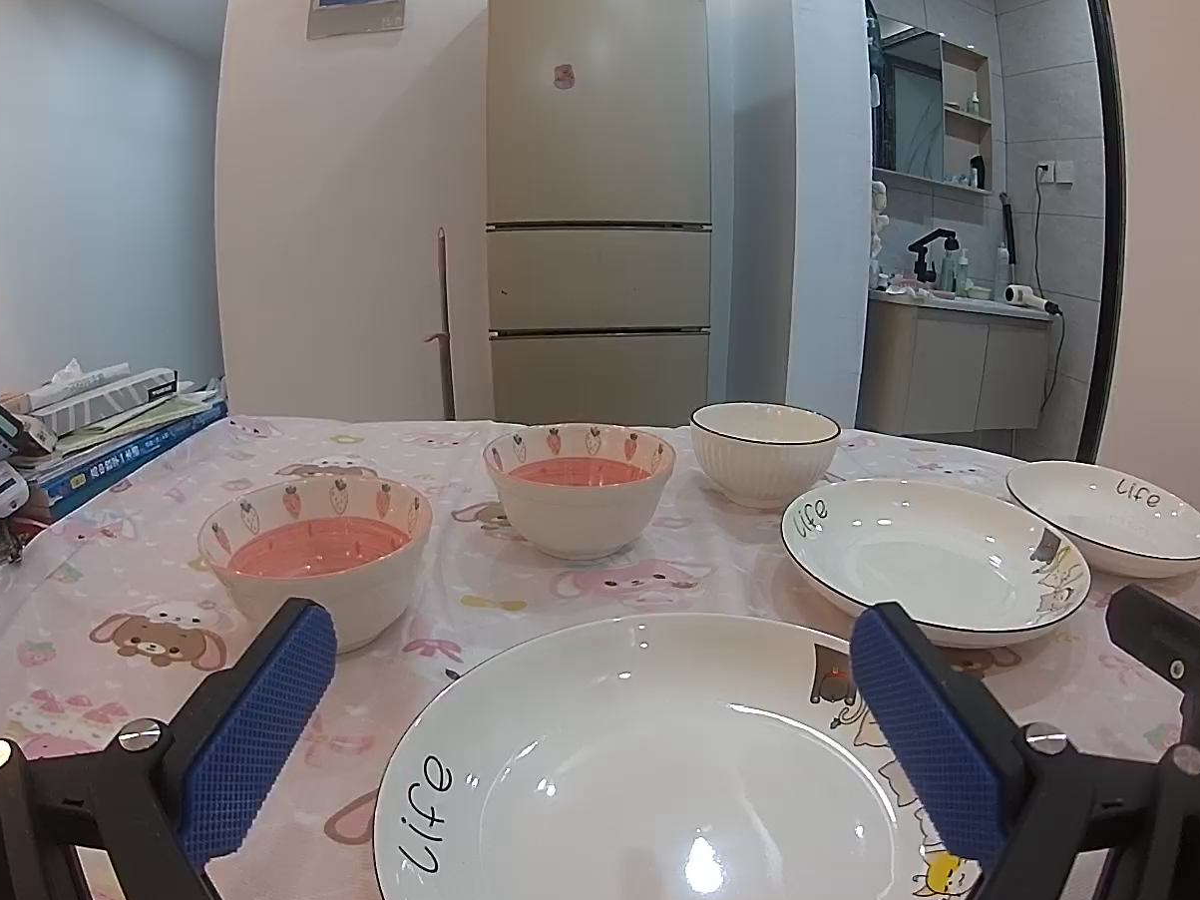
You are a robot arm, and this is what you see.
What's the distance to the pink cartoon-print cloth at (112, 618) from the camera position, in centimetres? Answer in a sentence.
The pink cartoon-print cloth at (112, 618) has a depth from the camera of 26.2 centimetres.

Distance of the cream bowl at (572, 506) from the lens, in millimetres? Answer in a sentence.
In this image, the depth of the cream bowl at (572, 506) is roughly 337 millimetres.

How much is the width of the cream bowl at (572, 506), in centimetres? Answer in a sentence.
The true width of the cream bowl at (572, 506) is 9.4 centimetres.

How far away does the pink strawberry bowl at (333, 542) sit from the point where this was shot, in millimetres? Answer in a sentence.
The pink strawberry bowl at (333, 542) has a depth from the camera of 325 millimetres.

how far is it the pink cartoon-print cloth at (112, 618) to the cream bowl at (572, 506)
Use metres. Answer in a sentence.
The direct distance between the pink cartoon-print cloth at (112, 618) and the cream bowl at (572, 506) works out to 0.284 metres.

